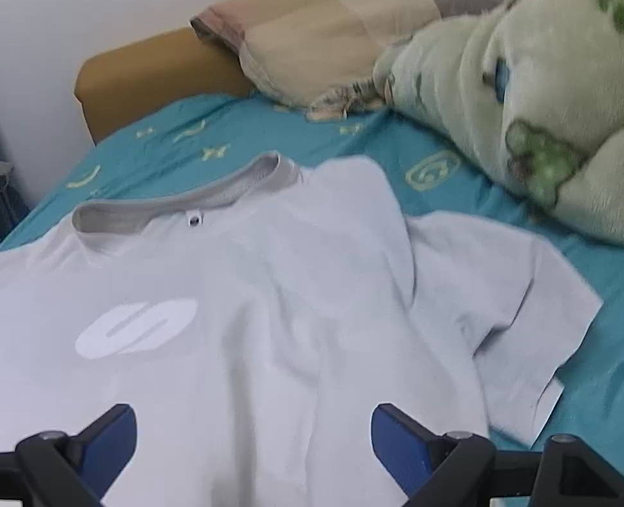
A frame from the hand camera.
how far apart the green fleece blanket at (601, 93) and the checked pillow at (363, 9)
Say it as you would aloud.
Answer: sixty-one centimetres
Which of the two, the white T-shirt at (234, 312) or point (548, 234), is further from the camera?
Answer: point (548, 234)
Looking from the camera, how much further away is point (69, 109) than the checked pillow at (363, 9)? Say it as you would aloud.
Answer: twenty-eight centimetres
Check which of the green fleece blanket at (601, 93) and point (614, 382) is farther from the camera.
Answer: the green fleece blanket at (601, 93)
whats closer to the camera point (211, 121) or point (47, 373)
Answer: point (47, 373)
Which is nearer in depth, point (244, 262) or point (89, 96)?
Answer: point (244, 262)
